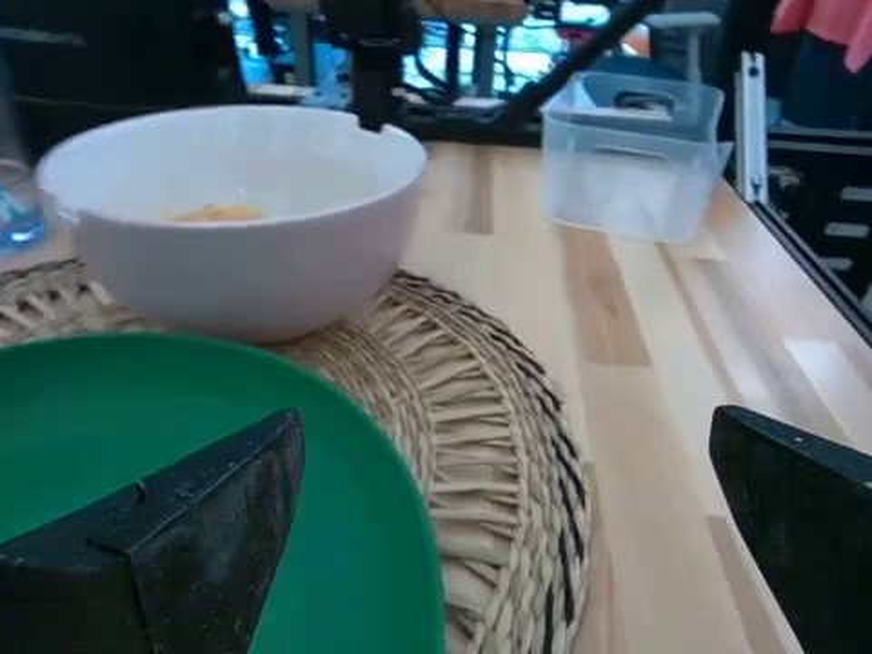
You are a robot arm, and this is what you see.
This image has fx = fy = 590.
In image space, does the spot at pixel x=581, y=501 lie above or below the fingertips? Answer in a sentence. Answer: The spot at pixel x=581, y=501 appears below the fingertips in the photo.
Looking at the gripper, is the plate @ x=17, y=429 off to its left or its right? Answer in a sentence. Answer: I'd say left.
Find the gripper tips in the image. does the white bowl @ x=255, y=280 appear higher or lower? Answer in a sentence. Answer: The white bowl @ x=255, y=280 is higher in the image.
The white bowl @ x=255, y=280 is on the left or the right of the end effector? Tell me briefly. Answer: Hmm, left.
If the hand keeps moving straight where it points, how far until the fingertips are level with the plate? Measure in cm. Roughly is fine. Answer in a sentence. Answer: That'd be 11 centimetres.
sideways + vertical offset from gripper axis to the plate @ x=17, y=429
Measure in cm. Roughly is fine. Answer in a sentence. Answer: The gripper should go 19 centimetres left and 6 centimetres down.
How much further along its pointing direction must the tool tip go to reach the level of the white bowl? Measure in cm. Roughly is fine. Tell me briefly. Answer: Still 15 centimetres.
